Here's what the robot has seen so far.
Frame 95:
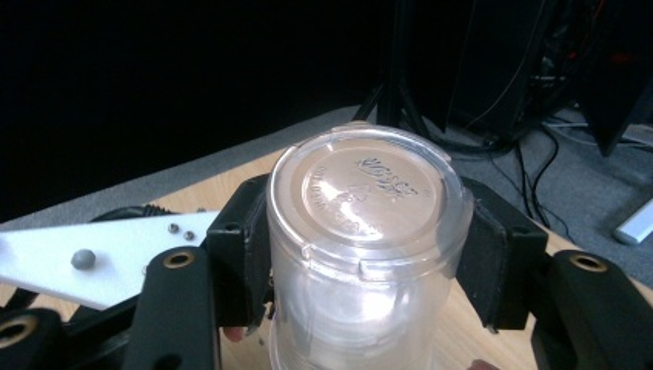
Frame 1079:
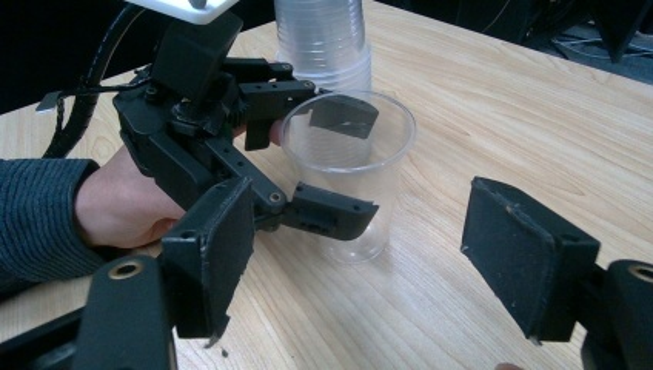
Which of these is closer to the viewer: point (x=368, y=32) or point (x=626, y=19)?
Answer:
Point (x=368, y=32) is nearer.
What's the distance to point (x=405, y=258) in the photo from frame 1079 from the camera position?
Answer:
It's roughly 8.7 inches from the lens.
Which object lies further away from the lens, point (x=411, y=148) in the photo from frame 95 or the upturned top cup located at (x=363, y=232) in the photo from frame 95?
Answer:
That's point (x=411, y=148) in the photo from frame 95.
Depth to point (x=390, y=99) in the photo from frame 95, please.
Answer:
Depth: 57.2 inches.
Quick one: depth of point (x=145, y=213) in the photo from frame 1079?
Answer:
Point (x=145, y=213) in the photo from frame 1079 sits about 8.0 inches away.
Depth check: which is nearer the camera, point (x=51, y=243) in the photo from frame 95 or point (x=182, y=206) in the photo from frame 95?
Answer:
Pretty sure it's point (x=51, y=243) in the photo from frame 95.
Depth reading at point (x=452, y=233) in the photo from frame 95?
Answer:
That's 3.1 inches.
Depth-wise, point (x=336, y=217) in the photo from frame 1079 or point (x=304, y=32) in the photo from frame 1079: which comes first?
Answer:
Point (x=336, y=217) in the photo from frame 1079.
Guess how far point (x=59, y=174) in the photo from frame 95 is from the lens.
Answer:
I'd estimate 42.0 inches.
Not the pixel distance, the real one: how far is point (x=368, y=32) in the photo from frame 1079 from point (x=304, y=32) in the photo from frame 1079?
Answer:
I'd say 12.6 inches.
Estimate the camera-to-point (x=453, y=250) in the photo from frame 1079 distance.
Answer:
Somewhere near 8.7 inches.
